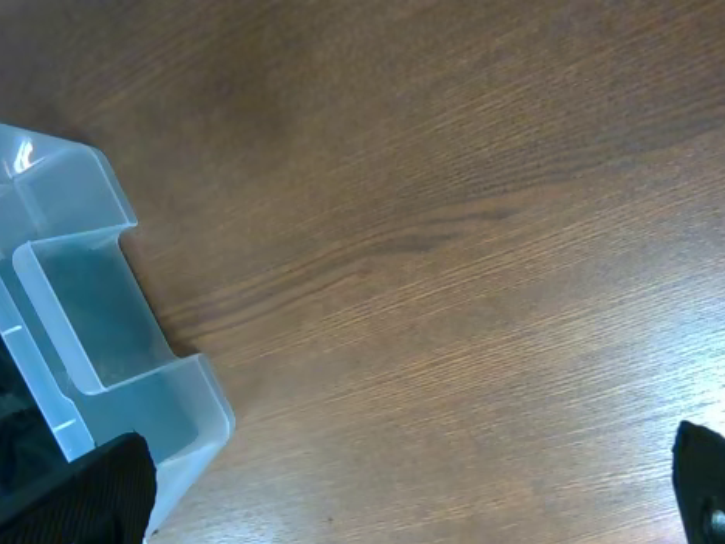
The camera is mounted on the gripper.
[INFO] TCP lateral offset to the container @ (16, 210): Left by 28.2cm
[INFO] forward reach from the jaw tips to the container: 28.5cm
